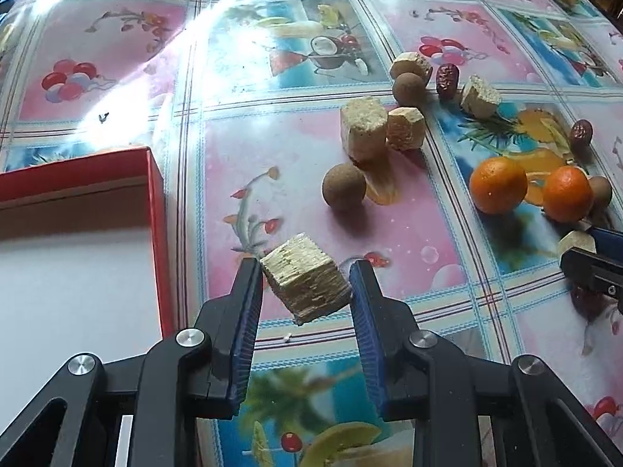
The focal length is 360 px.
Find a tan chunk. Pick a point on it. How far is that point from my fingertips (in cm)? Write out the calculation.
Where the fingertips would meet: at (303, 280), depth: about 13.1 cm
Tan chunk: at (307, 280), depth: about 10.9 cm
Forward = object depth - fingertip depth = 10.9 - 13.1 = -2.2 cm
Right of the fingertips: about 0.1 cm
Down from the fingertips: about -0.6 cm
Straight-line distance = sqrt(forward^2 + right^2 + down^2) = sqrt((-2.2)^2 + 0.1^2 + (-0.6)^2) = 2.3 cm
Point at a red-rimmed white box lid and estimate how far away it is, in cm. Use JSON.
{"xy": [57, 269], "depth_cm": 15.6}
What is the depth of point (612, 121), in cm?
24.7
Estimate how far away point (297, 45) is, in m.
0.266
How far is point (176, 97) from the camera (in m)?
0.234
